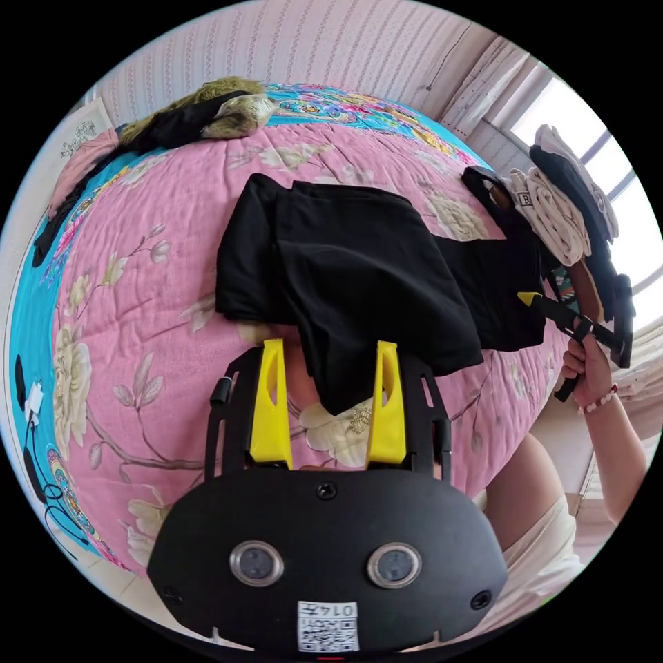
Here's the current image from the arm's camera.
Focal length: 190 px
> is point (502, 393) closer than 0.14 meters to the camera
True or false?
false
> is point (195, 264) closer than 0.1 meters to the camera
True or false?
false
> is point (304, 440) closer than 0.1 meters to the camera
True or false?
false
